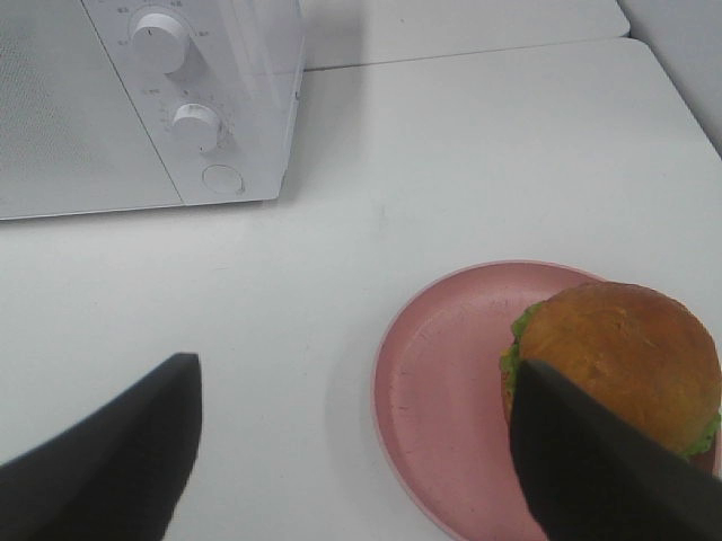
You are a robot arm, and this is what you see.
- Judging from the image, how far is pixel (674, 69) from pixel (695, 337)?
[a] 0.159 m
[b] 0.262 m
[c] 0.431 m
- c
- Report the depth value at the single burger at pixel (615, 343).
[a] 0.170 m
[b] 0.285 m
- b
- how far away is pixel (82, 272) from the camera in this shot
[a] 0.519 m
[b] 0.274 m
- a
- Need to know if pixel (412, 179) is further from the camera than pixel (695, 337).
[a] Yes
[b] No
- a
- Depth of pixel (674, 69) from the viewer?
[a] 0.606 m
[b] 0.319 m
- a
